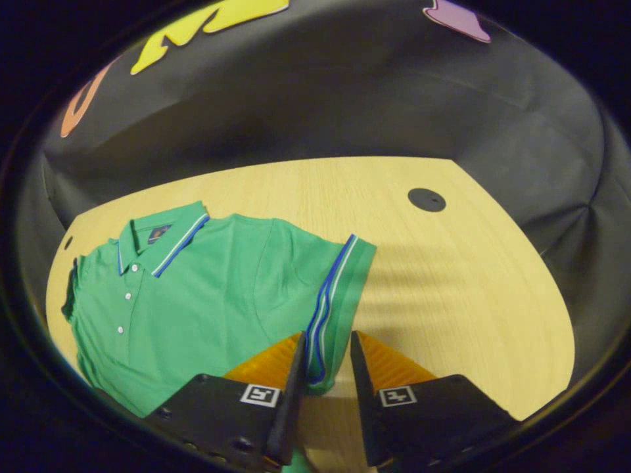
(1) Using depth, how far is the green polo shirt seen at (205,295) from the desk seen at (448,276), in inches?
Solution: Roughly 8.8 inches in a straight line.
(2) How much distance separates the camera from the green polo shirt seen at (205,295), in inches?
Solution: Maybe 6.3 inches.
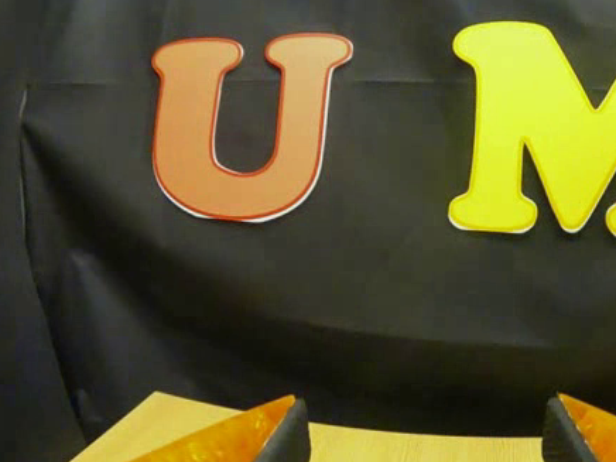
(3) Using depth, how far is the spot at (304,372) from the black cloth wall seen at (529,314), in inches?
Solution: Roughly 12.5 inches in a straight line.
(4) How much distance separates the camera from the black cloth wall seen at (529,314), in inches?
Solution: Maybe 19.4 inches.
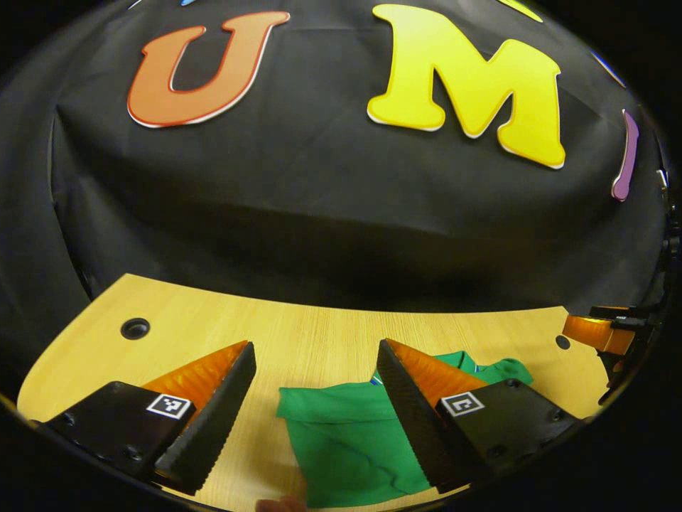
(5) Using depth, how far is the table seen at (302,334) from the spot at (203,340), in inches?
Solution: Roughly 5.8 inches in a straight line.
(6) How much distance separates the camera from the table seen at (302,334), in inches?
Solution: Maybe 12.0 inches.
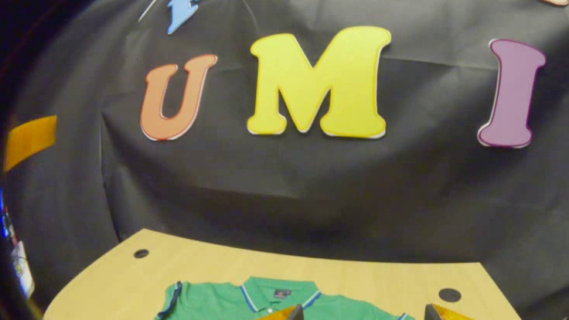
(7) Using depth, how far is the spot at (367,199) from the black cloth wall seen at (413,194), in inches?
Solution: Roughly 4.4 inches in a straight line.
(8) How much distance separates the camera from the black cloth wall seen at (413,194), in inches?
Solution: Maybe 20.2 inches.
